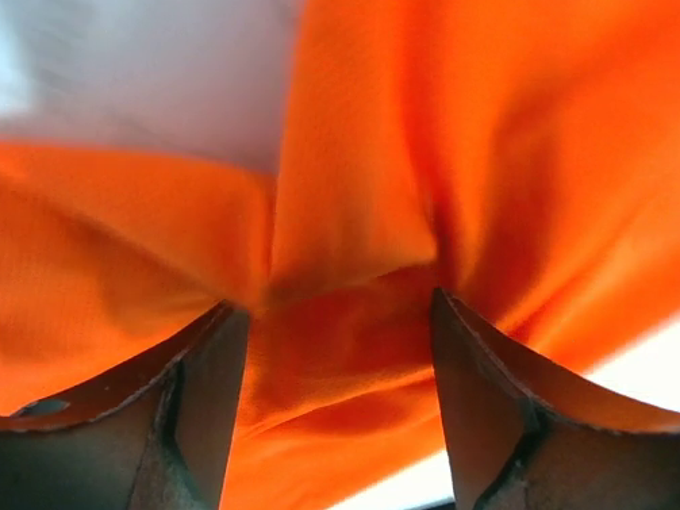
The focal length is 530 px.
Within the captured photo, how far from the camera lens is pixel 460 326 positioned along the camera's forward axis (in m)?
0.113

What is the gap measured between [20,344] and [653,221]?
0.556ft

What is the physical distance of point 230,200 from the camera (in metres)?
0.124

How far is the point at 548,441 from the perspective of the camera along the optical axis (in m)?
0.064

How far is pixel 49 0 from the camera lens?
89mm

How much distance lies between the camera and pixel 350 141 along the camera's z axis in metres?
0.115

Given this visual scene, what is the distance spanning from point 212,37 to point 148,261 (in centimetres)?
5.4

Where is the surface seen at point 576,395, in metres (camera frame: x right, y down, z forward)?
(0.034, 0.020, 0.076)

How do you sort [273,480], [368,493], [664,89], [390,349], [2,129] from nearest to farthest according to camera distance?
[2,129], [664,89], [390,349], [273,480], [368,493]

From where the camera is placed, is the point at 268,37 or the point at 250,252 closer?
the point at 268,37

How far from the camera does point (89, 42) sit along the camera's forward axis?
9.5 centimetres

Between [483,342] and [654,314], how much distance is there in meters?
0.102

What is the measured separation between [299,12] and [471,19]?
0.114 feet

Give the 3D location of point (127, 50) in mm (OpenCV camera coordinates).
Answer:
(-40, -38, 98)

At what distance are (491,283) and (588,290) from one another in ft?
0.110

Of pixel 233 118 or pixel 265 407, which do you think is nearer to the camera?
pixel 233 118

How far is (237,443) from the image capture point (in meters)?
0.168

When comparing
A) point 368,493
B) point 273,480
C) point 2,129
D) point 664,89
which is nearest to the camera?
point 2,129

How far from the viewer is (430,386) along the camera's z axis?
0.544ft

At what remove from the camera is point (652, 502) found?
0.160ft

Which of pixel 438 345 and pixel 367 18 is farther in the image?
pixel 438 345

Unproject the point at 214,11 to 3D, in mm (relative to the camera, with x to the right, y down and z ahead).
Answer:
(-24, -46, 97)

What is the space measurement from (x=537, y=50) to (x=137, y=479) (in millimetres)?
110
